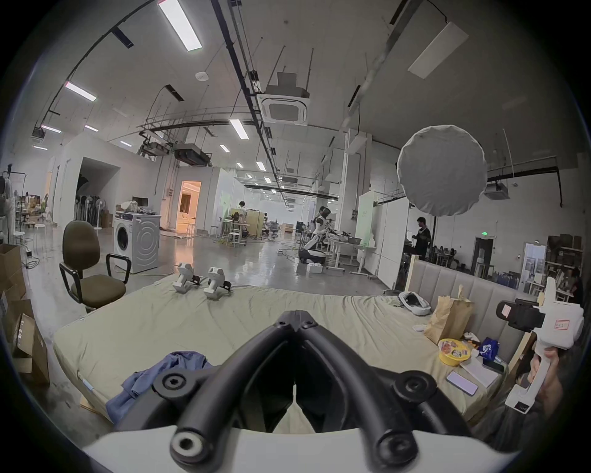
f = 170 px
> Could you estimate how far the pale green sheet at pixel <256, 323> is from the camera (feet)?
2.5
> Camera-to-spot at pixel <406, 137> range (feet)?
17.1
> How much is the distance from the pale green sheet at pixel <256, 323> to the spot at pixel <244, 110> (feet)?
22.2
